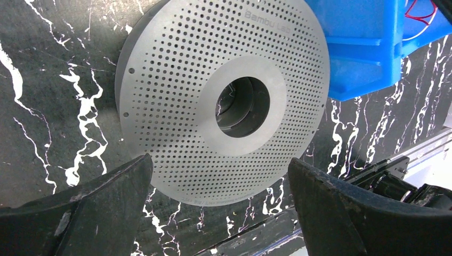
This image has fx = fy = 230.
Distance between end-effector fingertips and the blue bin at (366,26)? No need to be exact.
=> Estimated at 0.17 meters.
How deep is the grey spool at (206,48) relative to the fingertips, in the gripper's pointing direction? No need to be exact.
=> Roughly 0.07 meters.
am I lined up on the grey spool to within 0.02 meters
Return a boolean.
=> False
